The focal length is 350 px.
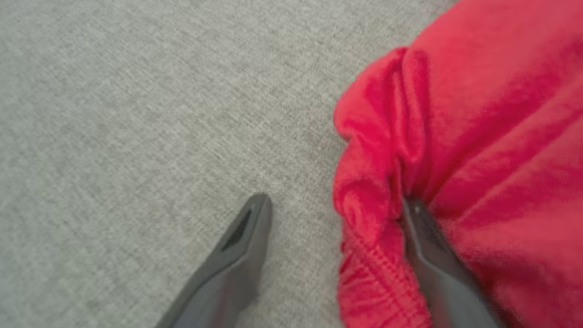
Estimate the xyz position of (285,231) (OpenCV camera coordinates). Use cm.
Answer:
(-0.1, 1.8, 9.0)

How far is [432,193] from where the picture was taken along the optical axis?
0.285 feet

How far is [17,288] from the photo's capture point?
0.098m

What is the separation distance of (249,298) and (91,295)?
0.044 meters

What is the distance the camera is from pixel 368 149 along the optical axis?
87mm

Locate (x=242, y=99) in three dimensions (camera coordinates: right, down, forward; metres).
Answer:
(-0.016, -0.021, 0.117)

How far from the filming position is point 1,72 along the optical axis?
0.487 ft

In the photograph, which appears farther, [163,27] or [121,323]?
[163,27]

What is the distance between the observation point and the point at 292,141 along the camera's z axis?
105 mm

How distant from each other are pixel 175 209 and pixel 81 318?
0.035 meters

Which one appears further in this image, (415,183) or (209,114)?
(209,114)

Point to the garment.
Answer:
(575, 135)

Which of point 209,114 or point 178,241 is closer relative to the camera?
point 178,241

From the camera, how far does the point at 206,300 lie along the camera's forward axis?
0.237ft

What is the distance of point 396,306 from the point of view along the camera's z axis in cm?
7.5

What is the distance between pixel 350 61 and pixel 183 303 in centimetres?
8.9

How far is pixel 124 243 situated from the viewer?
9.8 centimetres

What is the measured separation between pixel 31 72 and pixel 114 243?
9.2 cm
